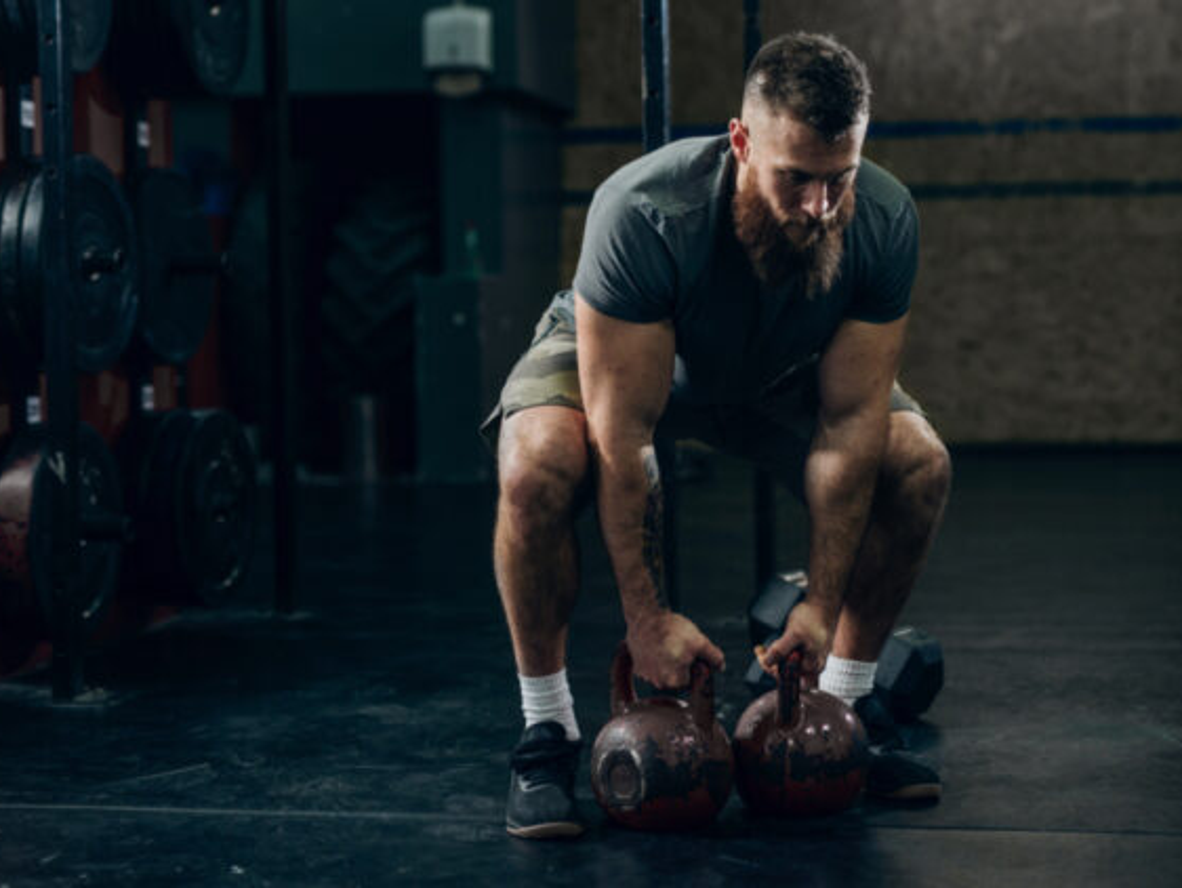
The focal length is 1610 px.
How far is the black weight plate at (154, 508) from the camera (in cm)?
320.1
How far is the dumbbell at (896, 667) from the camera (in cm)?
243.8
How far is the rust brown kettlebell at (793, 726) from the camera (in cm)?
189.9
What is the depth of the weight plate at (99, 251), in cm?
293.0
